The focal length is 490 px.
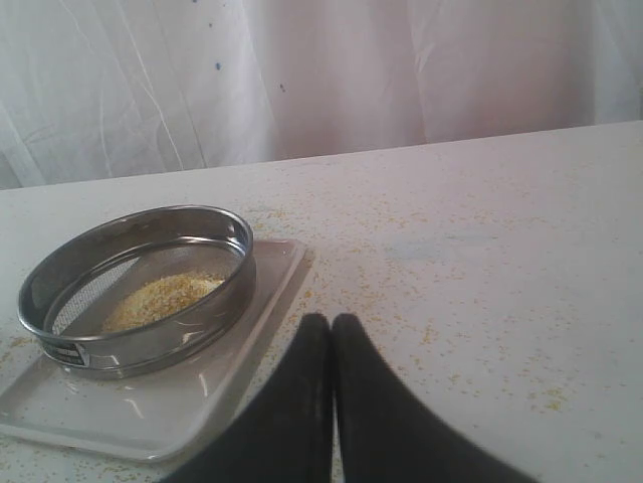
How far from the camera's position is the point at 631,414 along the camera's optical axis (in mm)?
289

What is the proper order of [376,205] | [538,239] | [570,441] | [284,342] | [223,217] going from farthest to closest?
[376,205]
[223,217]
[538,239]
[284,342]
[570,441]

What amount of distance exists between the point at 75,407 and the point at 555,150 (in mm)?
581

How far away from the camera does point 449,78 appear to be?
2.438 feet

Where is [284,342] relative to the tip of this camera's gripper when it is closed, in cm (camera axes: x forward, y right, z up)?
(27.8, -3.0, -6.3)

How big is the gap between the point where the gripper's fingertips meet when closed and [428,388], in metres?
0.236

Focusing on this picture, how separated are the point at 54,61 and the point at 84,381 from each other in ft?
2.157

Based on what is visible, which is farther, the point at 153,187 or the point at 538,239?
the point at 153,187

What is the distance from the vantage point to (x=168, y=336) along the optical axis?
0.378 m

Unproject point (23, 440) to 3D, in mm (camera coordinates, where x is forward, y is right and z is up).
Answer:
(355, -211, -155)

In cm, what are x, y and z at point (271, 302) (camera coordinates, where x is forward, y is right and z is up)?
(44.3, -4.3, -7.2)

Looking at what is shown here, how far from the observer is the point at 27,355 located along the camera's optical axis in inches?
17.36

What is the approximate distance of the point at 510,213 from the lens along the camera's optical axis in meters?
0.508

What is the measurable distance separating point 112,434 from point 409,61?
61.5cm

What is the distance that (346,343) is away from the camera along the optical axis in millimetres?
99

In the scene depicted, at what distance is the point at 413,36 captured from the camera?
2.370 feet

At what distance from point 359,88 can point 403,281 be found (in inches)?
16.45

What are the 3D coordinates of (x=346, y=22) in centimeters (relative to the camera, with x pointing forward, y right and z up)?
(72.8, 3.8, 29.1)

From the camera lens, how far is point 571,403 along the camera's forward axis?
0.994 ft

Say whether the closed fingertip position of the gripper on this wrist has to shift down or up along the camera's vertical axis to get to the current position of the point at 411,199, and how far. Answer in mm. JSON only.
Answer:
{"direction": "up", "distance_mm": 59}

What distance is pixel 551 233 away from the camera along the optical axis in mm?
464

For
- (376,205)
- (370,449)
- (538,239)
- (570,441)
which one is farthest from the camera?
(376,205)

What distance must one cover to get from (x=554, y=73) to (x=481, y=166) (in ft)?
0.754

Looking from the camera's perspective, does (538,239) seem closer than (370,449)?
No

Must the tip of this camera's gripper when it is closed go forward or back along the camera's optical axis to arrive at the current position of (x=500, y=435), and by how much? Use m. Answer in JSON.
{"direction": "forward", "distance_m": 0.172}

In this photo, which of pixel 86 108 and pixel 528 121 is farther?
pixel 86 108

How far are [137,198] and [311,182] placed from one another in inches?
10.54
